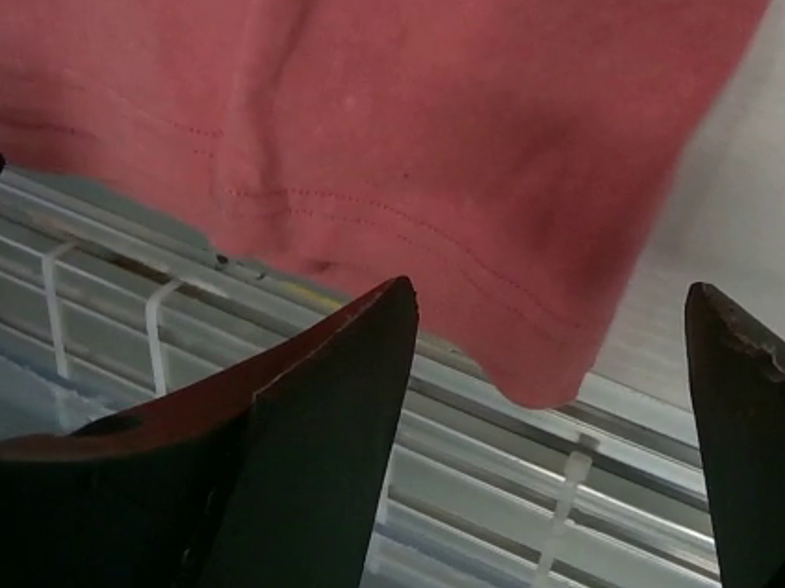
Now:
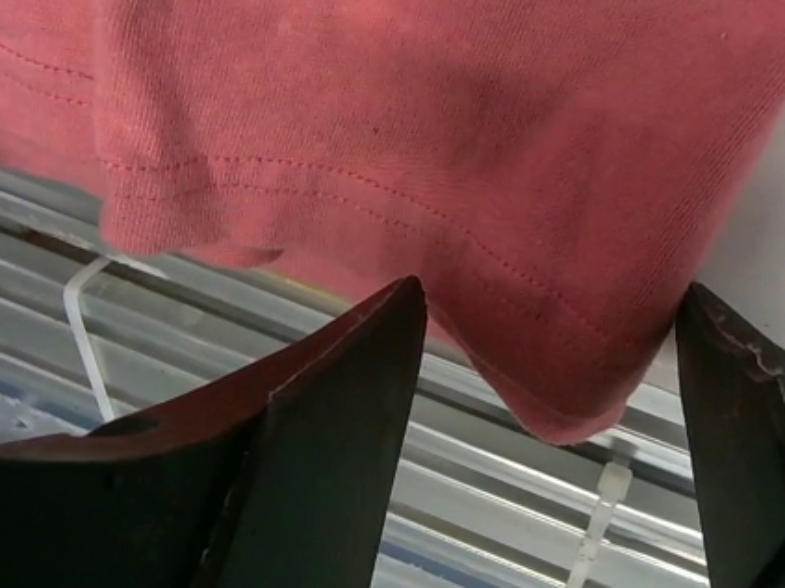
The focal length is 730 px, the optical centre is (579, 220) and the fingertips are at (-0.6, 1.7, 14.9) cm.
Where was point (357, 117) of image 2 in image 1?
[393, 166]
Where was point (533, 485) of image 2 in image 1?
[506, 467]
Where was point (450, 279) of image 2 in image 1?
[448, 286]
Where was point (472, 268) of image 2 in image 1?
[465, 278]
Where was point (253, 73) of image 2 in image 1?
[325, 133]
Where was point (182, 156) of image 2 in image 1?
[273, 188]
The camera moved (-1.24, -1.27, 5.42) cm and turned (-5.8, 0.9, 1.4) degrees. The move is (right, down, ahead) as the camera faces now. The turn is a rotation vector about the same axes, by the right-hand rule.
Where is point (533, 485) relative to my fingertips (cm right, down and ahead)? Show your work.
Same point in image 1: (506, 467)
Lens distortion: small
Without the rotation = (506, 467) rotated by (5.8, -0.9, -1.4) degrees = (502, 389)
Parallax in y = 389 - 485 = -96 px
Pixels from centre = 389 - 220 = 169 px
Depth = (focal length * move down - pixels from centre * move ahead) / parallax = (730 * (-1.27) - 169 * 5.42) / (-96) = (-927.1 - 915.98) / (-96) = -1843.08 / (-96) = 19.2 cm
Right of the camera = (x - centre x) * depth / focal length = (533 - 579) * 19.2 / 730 = -1.2 cm
Down from the camera = (y - centre y) * depth / focal length = (485 - 220) * 19.2 / 730 = 7.0 cm
From the fingertips = (right, down, depth) - fingertips = (-1.2, 7.0, 19.2) - (-0.6, 1.7, 14.9) = (-0.6, 5.3, 4.3) cm
If I closed now, would that point be between the fingertips? no
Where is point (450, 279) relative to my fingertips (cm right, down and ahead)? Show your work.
Same point in image 1: (448, 286)
Lens distortion: small
Without the rotation = (448, 286) rotated by (5.8, -0.9, -1.4) degrees = (437, 215)
Parallax in y = 215 - 279 = -64 px
Pixels from centre = 215 - 220 = -5 px
Depth = (focal length * move down - pixels from centre * move ahead) / parallax = (730 * (-1.27) - (-5) * 5.42) / (-64) = (-927.1 - (-27.1)) / (-64) = -900 / (-64) = 14.1 cm
Right of the camera = (x - centre x) * depth / focal length = (450 - 579) * 14.1 / 730 = -2.5 cm
Down from the camera = (y - centre y) * depth / focal length = (279 - 220) * 14.1 / 730 = 1.1 cm
From the fingertips = (right, down, depth) - fingertips = (-2.5, 1.1, 14.1) - (-0.6, 1.7, 14.9) = (-1.9, -0.6, -0.8) cm
If I closed now, would that point be between the fingertips? yes
